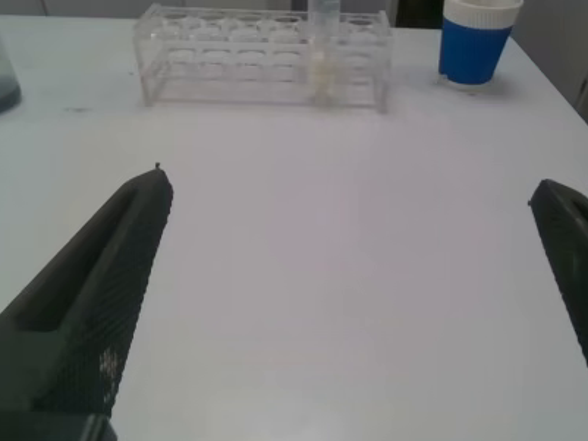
**Question:** In this picture, how far from the camera is the spot at pixel (315,175) in metres?
**Answer:** 0.382m.

**Question:** In this picture, how far from the camera is the spot at pixel (132,365) in metres?
**Answer:** 0.254m.

**Question:** In this picture, how far from the camera is the spot at pixel (324,73) in metres?
**Answer:** 0.450m.

